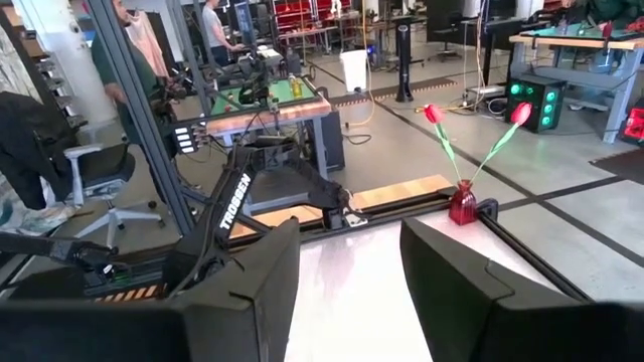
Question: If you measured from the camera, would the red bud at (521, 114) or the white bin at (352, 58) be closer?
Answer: red bud

